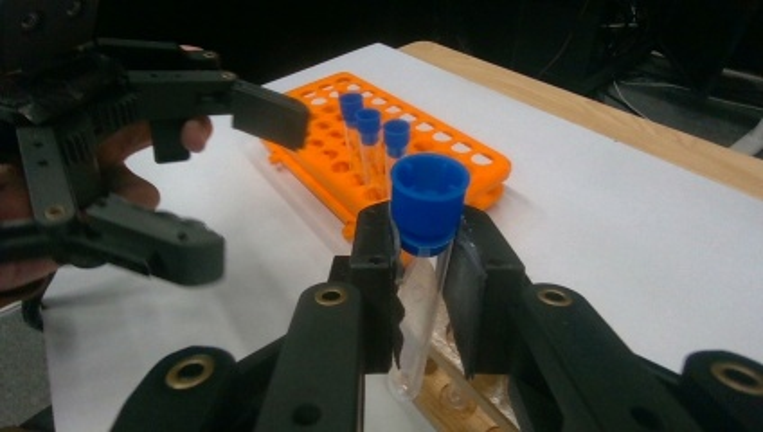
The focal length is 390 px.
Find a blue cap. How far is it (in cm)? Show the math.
Position in the image: (430, 177)
Opposite edges: (430, 153), (430, 254)
Span in pixels = 254 - 153 = 101 px
Actual span: about 2.0 cm
Distance = focal length * actual span / span in pixels = 390 * 2.0 / 101 = 7.7 cm
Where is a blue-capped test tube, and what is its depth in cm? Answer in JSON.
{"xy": [396, 126], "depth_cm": 22.7}
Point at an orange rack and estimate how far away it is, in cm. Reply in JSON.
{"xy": [319, 164], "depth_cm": 32.2}
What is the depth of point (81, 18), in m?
0.161
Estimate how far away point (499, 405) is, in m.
0.137
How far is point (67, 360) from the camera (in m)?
0.261
